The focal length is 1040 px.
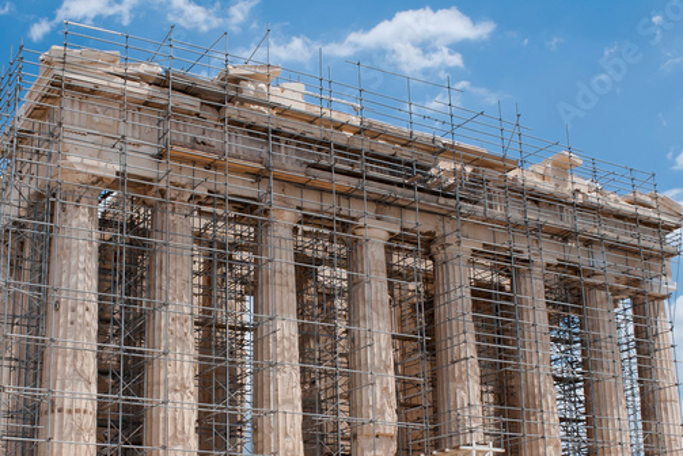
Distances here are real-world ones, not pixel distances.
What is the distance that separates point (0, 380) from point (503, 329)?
55.8ft

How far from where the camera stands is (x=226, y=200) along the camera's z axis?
24383 millimetres

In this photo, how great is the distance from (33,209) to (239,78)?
6.09m

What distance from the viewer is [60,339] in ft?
72.4

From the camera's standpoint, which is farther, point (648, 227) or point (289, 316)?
point (648, 227)

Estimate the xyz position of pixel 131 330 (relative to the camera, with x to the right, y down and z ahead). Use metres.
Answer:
(-5.01, 2.43, 24.48)

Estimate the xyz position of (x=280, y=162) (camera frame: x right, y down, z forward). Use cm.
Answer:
(-157, -167, 2680)

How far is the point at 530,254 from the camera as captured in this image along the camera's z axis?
1239 inches

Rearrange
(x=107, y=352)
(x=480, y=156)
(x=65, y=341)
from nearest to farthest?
(x=65, y=341)
(x=107, y=352)
(x=480, y=156)

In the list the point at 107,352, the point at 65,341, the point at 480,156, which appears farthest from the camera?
the point at 480,156

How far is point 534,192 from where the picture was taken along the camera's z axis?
3189 cm

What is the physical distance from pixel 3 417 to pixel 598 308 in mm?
19004

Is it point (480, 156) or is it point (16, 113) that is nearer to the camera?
point (16, 113)

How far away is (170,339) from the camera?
2384cm

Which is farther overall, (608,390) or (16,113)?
(608,390)

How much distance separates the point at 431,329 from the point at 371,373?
8.13 m

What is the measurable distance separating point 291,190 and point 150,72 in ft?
15.7

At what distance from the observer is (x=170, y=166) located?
2505 centimetres

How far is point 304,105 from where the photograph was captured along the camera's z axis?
27.7 metres

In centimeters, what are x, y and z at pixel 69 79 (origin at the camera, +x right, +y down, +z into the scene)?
(-613, -336, 2351)

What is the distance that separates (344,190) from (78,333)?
8.85 metres

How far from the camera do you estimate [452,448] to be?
27.8 metres

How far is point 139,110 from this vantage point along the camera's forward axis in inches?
986
